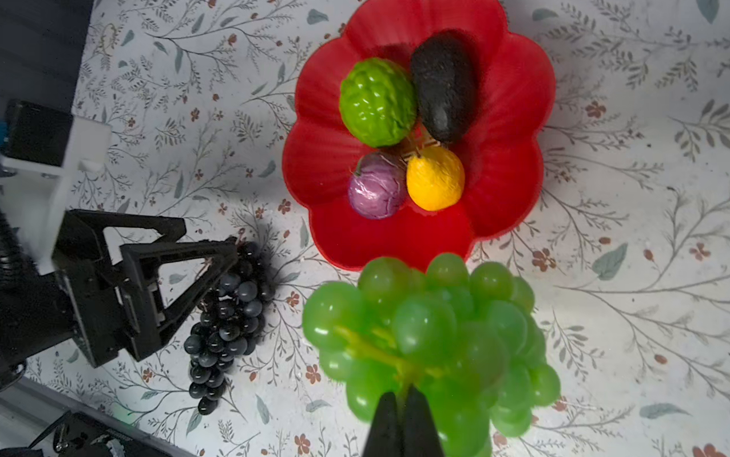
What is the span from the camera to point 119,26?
2.054 ft

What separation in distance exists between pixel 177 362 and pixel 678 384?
1.673 ft

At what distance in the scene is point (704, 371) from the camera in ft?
0.842

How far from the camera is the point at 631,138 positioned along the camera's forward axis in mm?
285

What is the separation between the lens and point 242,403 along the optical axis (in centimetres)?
45.1

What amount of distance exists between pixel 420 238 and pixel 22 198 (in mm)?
273

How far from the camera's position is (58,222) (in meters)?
0.253

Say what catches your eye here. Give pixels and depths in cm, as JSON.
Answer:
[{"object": "glossy red petal-shaped plastic bowl", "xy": [505, 110], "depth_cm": 32.3}]

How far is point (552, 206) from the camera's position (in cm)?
31.1

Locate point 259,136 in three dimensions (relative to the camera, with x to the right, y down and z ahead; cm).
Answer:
(-12.4, -10.6, 47.2)

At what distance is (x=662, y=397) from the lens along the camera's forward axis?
0.880 ft

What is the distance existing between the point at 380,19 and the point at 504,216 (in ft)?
0.707

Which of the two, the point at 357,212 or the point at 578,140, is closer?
the point at 578,140

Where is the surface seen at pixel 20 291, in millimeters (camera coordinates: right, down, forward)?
(-196, 32, 247)

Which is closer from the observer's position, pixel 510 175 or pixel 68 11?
pixel 510 175

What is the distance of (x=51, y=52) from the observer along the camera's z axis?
0.677 m

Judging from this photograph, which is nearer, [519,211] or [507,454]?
[519,211]

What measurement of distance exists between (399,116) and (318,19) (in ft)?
0.634
